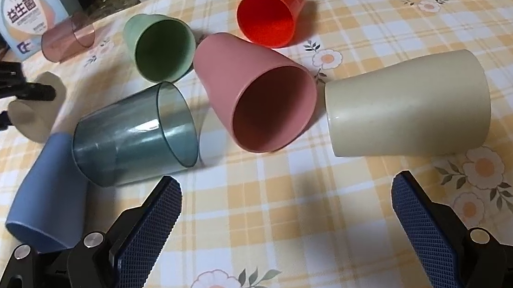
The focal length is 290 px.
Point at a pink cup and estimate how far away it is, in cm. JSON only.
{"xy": [261, 94], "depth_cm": 24.2}
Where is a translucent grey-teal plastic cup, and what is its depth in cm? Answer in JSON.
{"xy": [140, 138], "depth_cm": 17.8}
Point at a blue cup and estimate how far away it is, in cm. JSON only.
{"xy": [47, 211], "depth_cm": 14.7}
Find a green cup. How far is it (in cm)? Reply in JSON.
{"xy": [161, 43], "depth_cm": 30.2}
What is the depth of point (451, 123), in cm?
15.1
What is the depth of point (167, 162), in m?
0.19
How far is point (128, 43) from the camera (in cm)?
28.0
